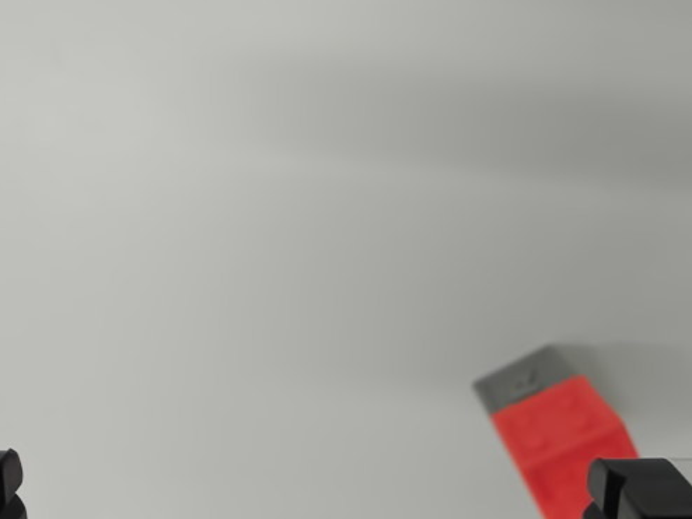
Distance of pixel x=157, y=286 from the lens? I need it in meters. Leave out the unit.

0.427

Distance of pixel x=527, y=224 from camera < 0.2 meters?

Nope

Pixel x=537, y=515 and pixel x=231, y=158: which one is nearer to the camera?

pixel x=231, y=158

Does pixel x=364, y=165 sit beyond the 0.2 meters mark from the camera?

Yep

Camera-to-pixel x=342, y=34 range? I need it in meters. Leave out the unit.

0.398

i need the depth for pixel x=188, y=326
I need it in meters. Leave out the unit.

0.434

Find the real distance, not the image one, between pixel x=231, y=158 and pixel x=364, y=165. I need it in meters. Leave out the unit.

0.077

